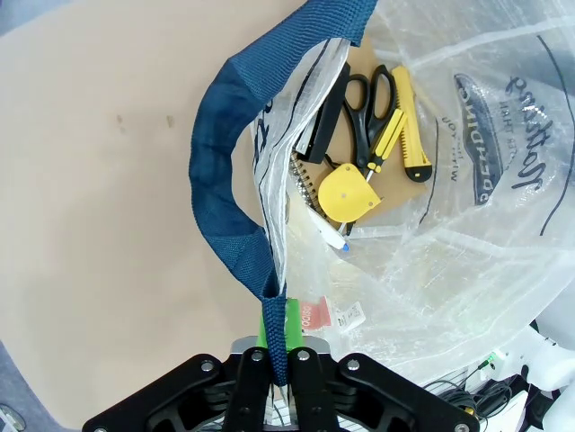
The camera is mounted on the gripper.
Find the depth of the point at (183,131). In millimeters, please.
334 mm.
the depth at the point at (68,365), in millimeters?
362 mm.
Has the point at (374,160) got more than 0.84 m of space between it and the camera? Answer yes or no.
No.
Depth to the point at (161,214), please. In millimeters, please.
348 mm.
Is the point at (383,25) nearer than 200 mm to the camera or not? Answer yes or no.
No.
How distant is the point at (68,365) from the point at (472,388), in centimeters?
94.0 cm.
